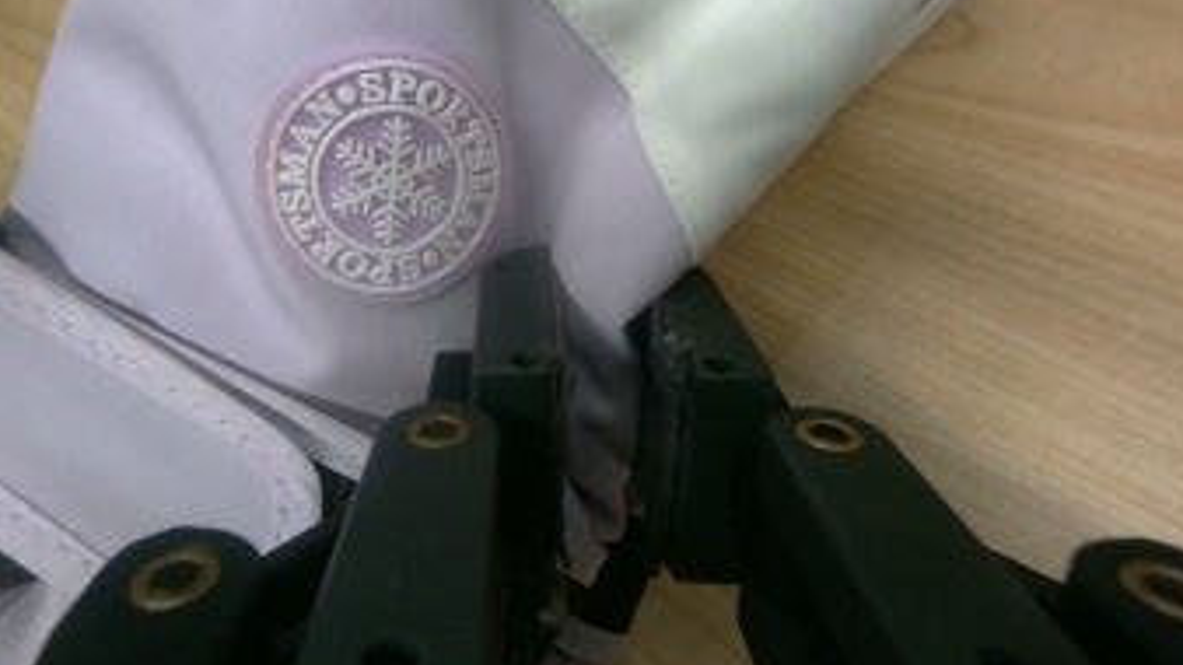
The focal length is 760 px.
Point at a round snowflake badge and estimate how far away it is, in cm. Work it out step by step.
Pixel: (383, 176)
Endpoints: (300, 92), (466, 258)
Size in pixels = √((466 − 300)² + (258 − 92)²) = 235 px
Physical size ≈ 2.5 cm
Depth = focal length × physical size ÷ size in pixels = 760 × 2.5 ÷ 235 = 8.1 cm
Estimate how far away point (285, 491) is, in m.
0.080
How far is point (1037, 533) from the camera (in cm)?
11.6
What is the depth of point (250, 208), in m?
0.084
